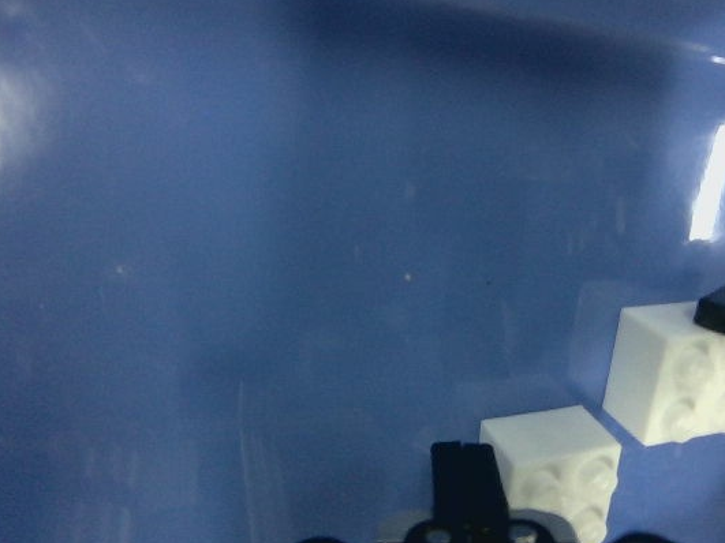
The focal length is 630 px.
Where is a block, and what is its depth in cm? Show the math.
Location: (679, 375)
Edges: (670, 441), (694, 323)
Size in pixels = √((694 - 670)² + (441 - 323)²) = 120 px
Actual size ≈ 3.4 cm
Distance from the camera = focal length · actual size / size in pixels = 630 · 3.4 / 120 = 17.9 cm
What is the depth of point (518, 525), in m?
0.116
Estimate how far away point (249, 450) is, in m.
0.152
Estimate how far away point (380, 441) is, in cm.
16.4
